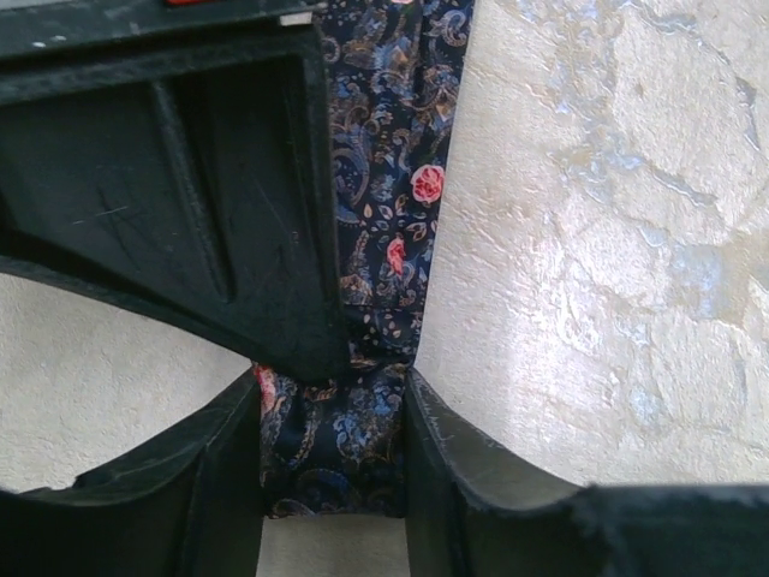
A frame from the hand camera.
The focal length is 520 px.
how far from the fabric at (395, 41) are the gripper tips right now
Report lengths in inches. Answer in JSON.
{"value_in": 4.2}

